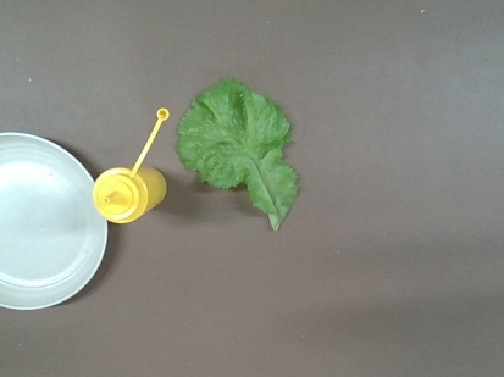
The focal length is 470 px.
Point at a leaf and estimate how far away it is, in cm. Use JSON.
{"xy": [233, 129], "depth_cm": 51.1}
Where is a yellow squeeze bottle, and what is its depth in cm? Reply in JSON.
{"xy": [125, 194], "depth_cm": 39.5}
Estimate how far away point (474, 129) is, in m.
0.528
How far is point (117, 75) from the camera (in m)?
0.517
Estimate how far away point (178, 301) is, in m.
0.564
